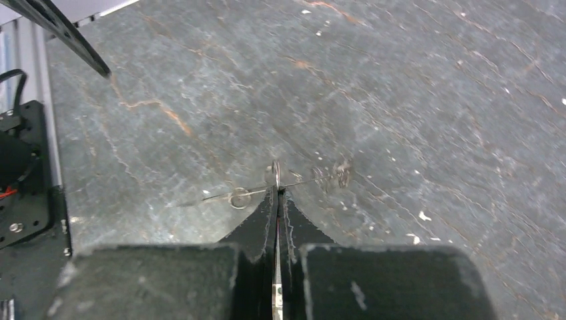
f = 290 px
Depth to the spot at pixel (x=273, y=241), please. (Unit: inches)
about 3.2 inches
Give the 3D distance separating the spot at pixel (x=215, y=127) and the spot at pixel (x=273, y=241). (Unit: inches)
about 11.4 inches
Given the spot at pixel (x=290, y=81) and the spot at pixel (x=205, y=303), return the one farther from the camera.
the spot at pixel (x=290, y=81)
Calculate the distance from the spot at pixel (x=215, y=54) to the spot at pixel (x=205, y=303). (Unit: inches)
about 16.3 inches
